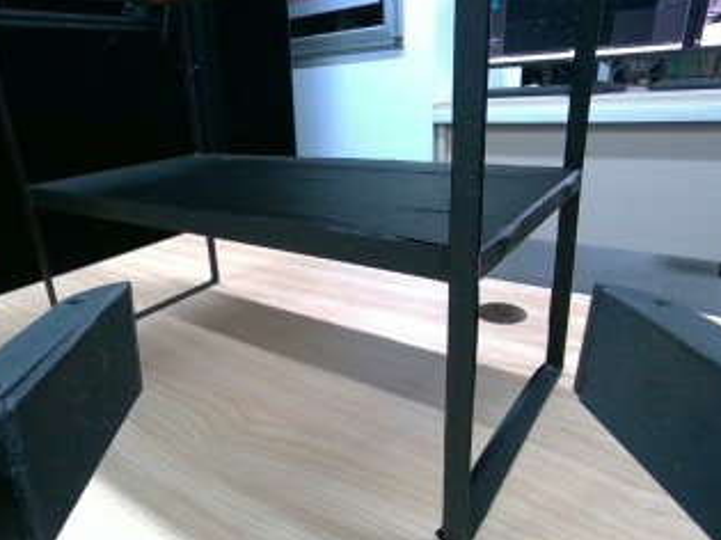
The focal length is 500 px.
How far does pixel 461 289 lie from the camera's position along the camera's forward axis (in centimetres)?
13.1

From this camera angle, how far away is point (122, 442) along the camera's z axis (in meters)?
0.215

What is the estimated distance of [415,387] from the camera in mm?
258

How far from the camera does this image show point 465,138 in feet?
0.399

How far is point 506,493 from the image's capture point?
192mm

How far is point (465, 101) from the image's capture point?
119 mm

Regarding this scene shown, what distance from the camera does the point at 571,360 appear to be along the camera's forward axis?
277 mm

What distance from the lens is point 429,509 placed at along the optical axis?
0.186 m

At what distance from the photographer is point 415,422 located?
0.233 meters
